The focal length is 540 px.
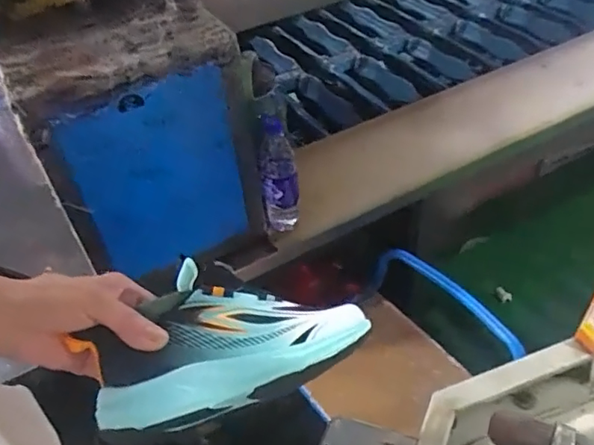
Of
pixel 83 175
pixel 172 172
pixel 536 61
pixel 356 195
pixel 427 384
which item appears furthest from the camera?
pixel 536 61

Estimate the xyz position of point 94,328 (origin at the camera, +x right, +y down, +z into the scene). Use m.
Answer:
(-0.150, 0.079, 0.403)

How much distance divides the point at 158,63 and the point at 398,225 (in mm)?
739

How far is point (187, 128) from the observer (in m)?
0.810

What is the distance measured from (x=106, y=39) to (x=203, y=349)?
550mm

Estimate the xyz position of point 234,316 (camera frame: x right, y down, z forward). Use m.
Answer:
(-0.048, 0.073, 0.421)

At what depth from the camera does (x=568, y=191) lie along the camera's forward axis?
1.815m

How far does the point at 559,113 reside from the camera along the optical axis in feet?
3.898

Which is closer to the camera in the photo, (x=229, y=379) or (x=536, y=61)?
(x=229, y=379)

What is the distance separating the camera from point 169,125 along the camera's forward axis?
795mm

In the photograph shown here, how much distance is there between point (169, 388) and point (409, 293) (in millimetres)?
1517

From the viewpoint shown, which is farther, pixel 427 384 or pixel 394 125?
pixel 394 125

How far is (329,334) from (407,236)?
35.37 inches

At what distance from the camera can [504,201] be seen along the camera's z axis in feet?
6.347

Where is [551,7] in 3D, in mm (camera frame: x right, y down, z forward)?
(786, -665, 1676)

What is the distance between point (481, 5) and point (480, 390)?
1457 millimetres

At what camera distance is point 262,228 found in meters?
1.031

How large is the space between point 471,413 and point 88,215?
592mm

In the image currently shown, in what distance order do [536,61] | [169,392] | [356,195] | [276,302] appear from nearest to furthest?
[169,392]
[276,302]
[356,195]
[536,61]

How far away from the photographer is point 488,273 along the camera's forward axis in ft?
6.328

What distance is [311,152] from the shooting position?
3.933ft

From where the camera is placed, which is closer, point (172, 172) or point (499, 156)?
point (172, 172)

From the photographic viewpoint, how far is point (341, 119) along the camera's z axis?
144.1 centimetres
